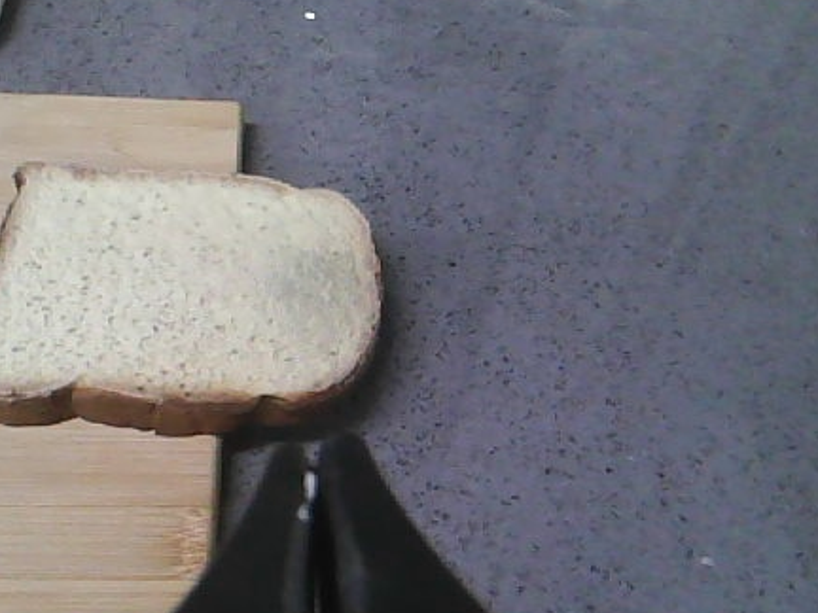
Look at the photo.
For the fingers to line up with the bread, the hand should shift five centimetres left.
Measured from the camera, the bread is thirty-one centimetres away.
